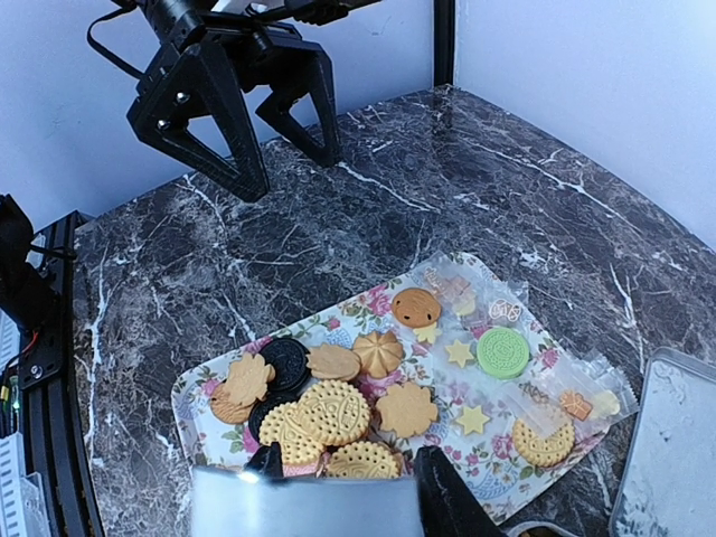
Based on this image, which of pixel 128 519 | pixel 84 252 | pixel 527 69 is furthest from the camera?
pixel 527 69

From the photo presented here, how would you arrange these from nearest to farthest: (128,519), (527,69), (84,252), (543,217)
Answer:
(128,519), (543,217), (84,252), (527,69)

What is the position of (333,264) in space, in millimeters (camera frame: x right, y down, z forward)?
(-13, -5, 377)

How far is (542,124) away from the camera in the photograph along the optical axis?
55.6 cm

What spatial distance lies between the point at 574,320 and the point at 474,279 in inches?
4.07

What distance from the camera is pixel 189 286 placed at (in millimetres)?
374

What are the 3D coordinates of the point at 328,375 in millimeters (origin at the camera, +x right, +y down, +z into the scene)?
(-13, 74, 263)

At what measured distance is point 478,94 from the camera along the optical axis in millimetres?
658

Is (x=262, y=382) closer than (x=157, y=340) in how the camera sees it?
Yes

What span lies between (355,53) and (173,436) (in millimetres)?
618

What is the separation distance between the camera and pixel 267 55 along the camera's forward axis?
0.197 meters

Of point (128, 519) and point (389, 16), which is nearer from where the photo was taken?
point (128, 519)

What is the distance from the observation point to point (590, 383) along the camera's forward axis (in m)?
0.227

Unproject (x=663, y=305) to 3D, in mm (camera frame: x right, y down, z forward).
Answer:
(324, 37, 299)

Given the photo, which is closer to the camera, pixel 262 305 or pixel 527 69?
pixel 262 305

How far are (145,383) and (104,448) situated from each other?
0.072 metres

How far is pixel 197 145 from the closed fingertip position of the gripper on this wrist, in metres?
0.167

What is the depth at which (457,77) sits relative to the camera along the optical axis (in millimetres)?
682

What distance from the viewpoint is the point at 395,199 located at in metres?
0.436

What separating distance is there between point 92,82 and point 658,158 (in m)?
0.789

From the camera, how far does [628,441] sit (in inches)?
8.84

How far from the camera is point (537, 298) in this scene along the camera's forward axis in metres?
0.326

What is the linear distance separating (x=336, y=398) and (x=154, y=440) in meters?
0.159

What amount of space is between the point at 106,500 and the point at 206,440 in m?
0.106

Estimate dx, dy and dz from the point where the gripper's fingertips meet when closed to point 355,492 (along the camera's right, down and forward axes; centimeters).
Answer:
(0.1, -0.8, -2.7)

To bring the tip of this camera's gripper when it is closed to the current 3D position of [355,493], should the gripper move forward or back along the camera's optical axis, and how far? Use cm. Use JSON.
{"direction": "back", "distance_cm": 2.8}

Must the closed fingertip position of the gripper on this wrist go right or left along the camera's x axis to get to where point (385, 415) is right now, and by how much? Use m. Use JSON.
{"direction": "right", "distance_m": 0.026}
